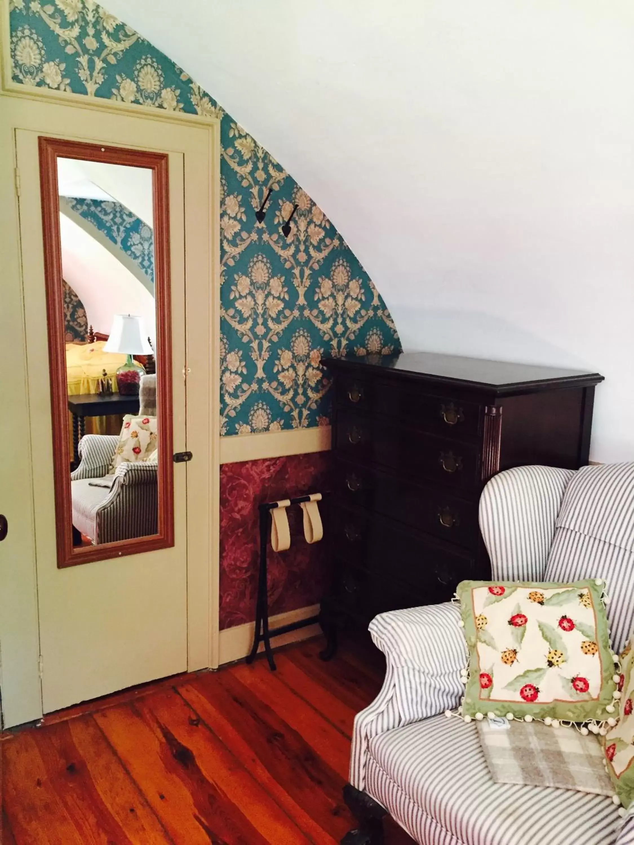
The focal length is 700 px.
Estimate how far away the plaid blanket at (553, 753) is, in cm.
171.8
